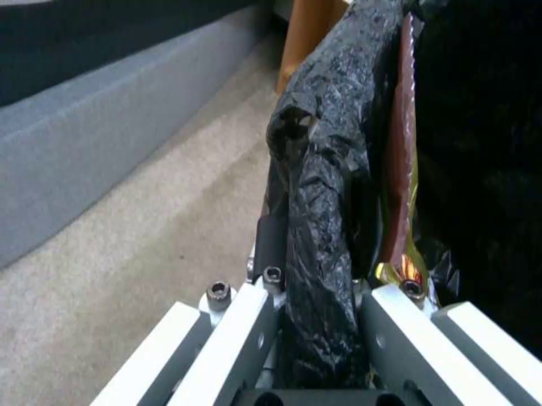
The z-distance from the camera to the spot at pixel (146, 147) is 0.63m.
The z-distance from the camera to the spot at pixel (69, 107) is 0.43m.
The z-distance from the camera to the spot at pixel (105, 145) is 0.52m.
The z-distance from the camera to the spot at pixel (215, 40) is 0.73m.
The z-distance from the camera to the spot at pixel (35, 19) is 0.36m.
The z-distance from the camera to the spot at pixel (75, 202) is 0.51m.
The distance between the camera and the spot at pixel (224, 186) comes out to 0.66m.
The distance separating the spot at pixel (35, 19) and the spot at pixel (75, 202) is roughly 0.24m.
